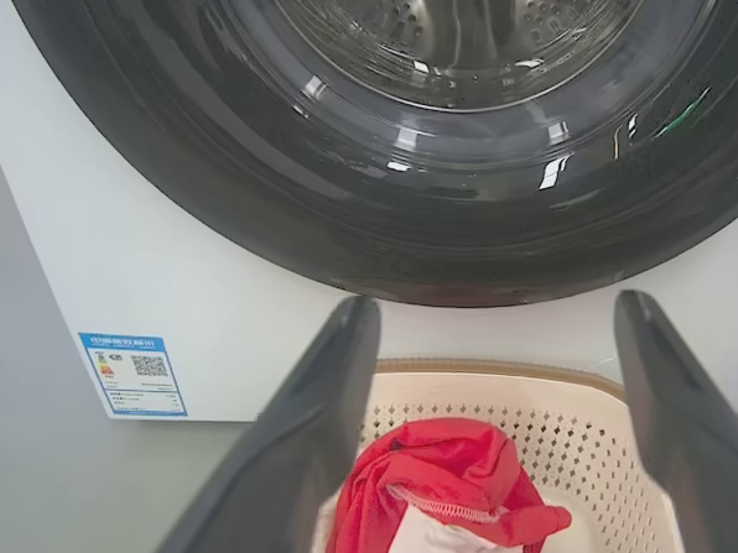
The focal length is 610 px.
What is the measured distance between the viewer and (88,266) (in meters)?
0.495

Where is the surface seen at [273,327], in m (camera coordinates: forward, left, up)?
(0.522, 0.074, -0.040)

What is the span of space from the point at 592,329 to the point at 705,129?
0.210 m

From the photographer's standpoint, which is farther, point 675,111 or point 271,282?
point 271,282

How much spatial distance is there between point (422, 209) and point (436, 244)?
0.025m

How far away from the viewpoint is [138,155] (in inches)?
15.13

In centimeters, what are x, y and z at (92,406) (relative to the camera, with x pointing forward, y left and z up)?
(65.7, 25.9, -12.2)

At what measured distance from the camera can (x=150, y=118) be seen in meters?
0.368

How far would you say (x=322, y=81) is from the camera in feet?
1.303

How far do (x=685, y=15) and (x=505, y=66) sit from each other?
0.382 feet

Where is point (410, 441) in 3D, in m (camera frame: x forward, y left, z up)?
(0.423, -0.030, -0.110)

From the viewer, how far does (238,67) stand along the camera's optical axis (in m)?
0.376

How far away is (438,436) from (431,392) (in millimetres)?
101

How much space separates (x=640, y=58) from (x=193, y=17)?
268 millimetres

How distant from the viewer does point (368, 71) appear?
0.396 meters

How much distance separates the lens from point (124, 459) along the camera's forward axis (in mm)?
610

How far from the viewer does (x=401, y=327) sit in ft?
1.658

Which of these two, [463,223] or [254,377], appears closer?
[463,223]

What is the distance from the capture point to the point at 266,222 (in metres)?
0.407

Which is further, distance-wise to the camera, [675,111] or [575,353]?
[575,353]

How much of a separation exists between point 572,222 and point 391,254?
0.123m
